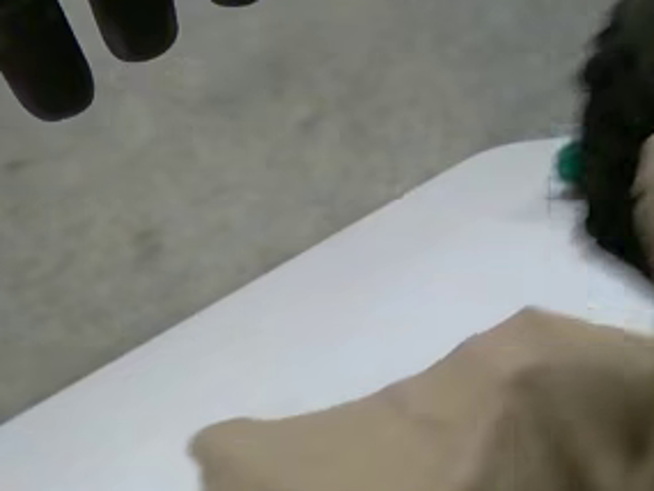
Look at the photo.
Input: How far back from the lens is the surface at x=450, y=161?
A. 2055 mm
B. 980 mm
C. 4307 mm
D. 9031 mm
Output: B.
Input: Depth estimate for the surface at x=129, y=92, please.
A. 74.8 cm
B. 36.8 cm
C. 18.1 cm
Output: A.
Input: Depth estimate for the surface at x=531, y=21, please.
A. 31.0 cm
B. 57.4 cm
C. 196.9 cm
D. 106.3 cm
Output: D.
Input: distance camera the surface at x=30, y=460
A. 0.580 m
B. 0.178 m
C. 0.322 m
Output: A.
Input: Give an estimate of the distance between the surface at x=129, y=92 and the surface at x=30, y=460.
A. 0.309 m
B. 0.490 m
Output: A.
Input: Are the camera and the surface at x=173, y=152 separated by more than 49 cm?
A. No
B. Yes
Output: B.
